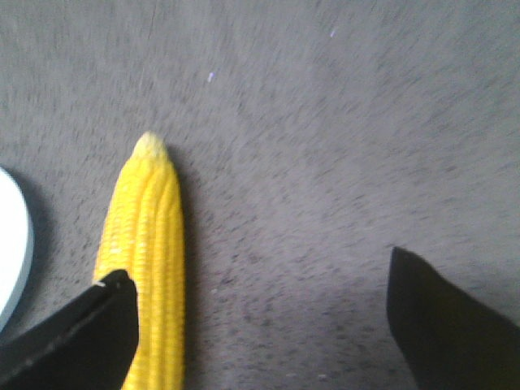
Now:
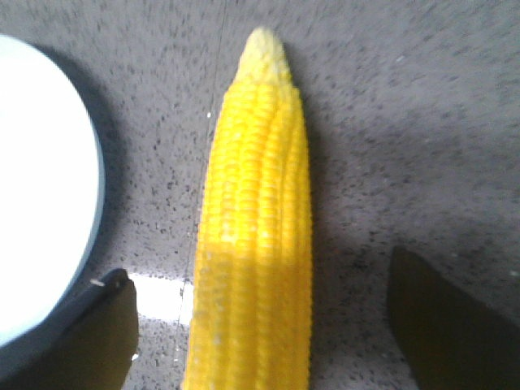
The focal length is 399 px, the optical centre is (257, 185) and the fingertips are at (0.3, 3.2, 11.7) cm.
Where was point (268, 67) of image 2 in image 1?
[150, 151]
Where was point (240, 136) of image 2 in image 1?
[126, 189]
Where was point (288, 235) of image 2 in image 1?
[159, 245]
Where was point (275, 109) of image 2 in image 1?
[152, 172]
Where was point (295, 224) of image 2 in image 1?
[165, 240]
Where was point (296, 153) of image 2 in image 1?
[168, 197]
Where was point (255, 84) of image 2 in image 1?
[139, 160]
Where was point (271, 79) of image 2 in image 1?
[151, 157]
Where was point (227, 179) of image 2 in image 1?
[116, 216]
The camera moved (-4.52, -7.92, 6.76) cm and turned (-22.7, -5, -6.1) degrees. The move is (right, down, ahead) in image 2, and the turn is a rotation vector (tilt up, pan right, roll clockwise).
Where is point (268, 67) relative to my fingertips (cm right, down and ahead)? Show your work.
Match in image 1: (150, 151)
Lens distortion: small
Without the rotation = (150, 151) rotated by (22.7, 5, 6.1) degrees = (189, -32)
Shift in y = -32 - 67 = -99 px
Pixels from centre = -32 - 185 = -217 px
Depth = (focal length · move down - pixels from centre · move ahead) / shift = (399 · (-7.92) - (-217) · 6.76) / (-99) = (-3160.08 - (-1466.92)) / (-99) = -1693.16 / (-99) = 17.1 cm
Right of the camera = (x - centre x) · depth / focal length = (268 - 257) · 17.1 / 399 = 0.5 cm
Down from the camera = (y - centre y) · depth / focal length = (67 - 185) · 17.1 / 399 = -5.1 cm
Offset = (right, down, depth) - fingertips = (0.5, -5.1, 17.1) - (0.3, 3.2, 11.7) = (0.2, -8.3, 5.4) cm
Between the fingers? no
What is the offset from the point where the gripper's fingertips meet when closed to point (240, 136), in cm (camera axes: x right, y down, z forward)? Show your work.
Match in image 1: (126, 189)
Lens distortion: small
Without the rotation = (126, 189) rotated by (22.7, 5, 6.1) degrees = (164, 11)
Shift in y = 11 - 136 = -125 px
Pixels from centre = 11 - 185 = -174 px
Depth = (focal length · move down - pixels from centre · move ahead) / shift = (399 · (-7.92) - (-174) · 6.76) / (-125) = (-3160.08 - (-1176.24)) / (-125) = -1983.84 / (-125) = 15.9 cm
Right of the camera = (x - centre x) · depth / focal length = (240 - 257) · 15.9 / 399 = -0.7 cm
Down from the camera = (y - centre y) · depth / focal length = (136 - 185) · 15.9 / 399 = -2.0 cm
Offset = (right, down, depth) - fingertips = (-0.7, -2.0, 15.9) - (0.3, 3.2, 11.7) = (-1.0, -5.2, 4.2) cm
Between the fingers? no
